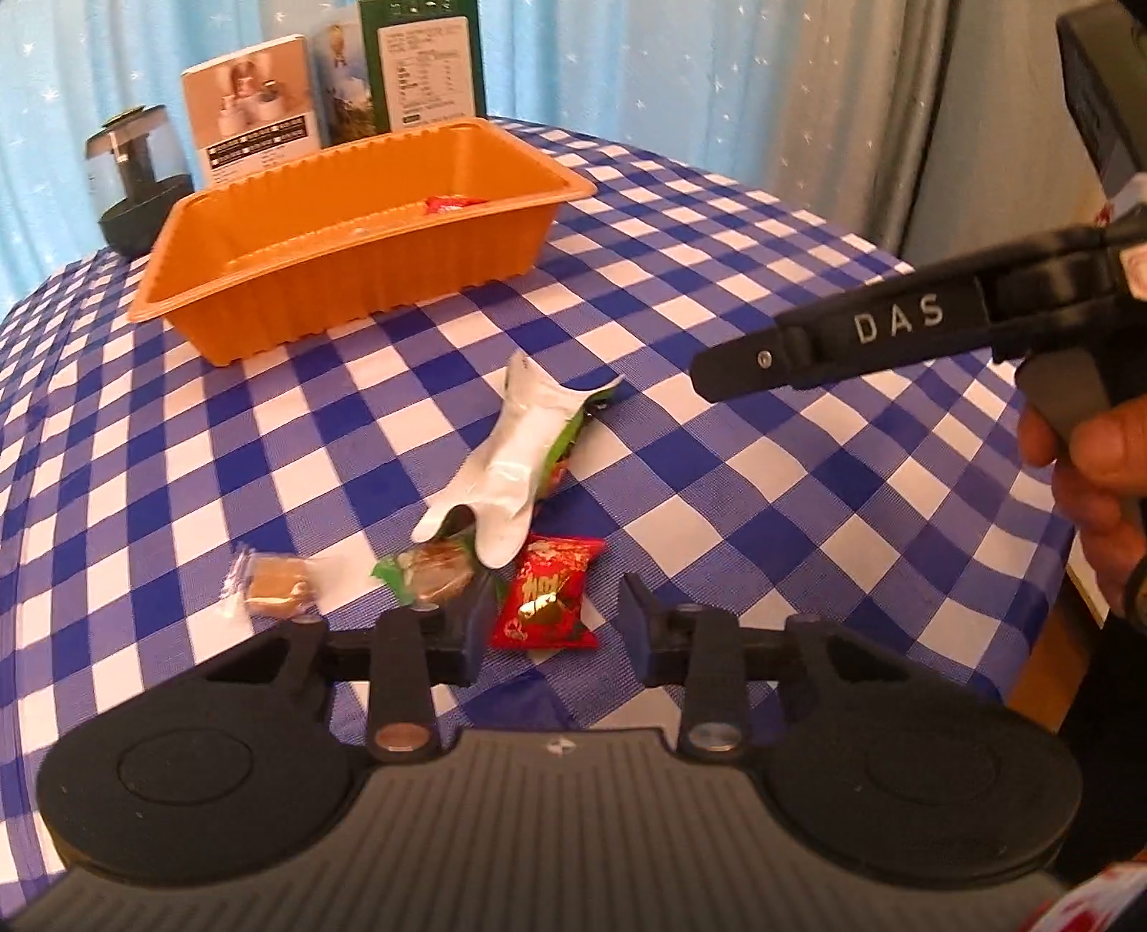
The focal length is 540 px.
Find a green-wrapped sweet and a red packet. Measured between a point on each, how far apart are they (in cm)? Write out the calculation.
Green-wrapped sweet: pixel (431, 574), depth ~ 16.8 cm
Red packet: pixel (545, 598), depth ~ 15.8 cm
Gap across the image ~ 3.8 cm
Depth gap = 16.8 - 15.8 = 1.0 cm
Distance = sqrt(gap across the image**2 + depth gap**2) = sqrt(3.8**2 + 1.0**2) = 3.9 cm
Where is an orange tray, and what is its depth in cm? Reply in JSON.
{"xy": [338, 287], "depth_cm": 26.8}
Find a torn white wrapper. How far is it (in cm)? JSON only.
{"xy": [517, 466], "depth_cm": 18.9}
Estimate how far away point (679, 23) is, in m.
0.683
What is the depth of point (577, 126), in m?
0.813
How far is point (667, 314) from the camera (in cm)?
29.8
